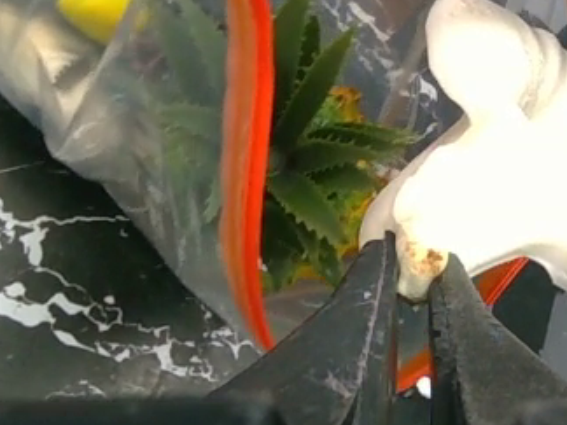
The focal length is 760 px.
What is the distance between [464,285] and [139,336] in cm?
30.8

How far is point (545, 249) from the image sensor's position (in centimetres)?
15.5

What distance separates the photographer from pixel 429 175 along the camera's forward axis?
0.15m

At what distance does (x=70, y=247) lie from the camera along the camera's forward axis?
0.40m

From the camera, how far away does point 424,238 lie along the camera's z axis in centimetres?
14.0

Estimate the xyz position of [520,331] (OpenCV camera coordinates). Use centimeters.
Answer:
(16.7, 8.4, 51.6)

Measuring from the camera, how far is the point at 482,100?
15.7 centimetres

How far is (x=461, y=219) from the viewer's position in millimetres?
145

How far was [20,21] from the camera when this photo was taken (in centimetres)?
32.5

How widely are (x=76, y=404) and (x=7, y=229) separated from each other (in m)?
0.37

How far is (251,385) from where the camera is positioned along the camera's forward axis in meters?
0.09

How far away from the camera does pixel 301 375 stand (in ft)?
0.29

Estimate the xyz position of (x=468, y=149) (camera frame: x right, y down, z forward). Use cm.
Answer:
(3.8, -1.3, 15.2)

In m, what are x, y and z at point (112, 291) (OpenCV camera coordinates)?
(-0.083, 0.039, 0.405)
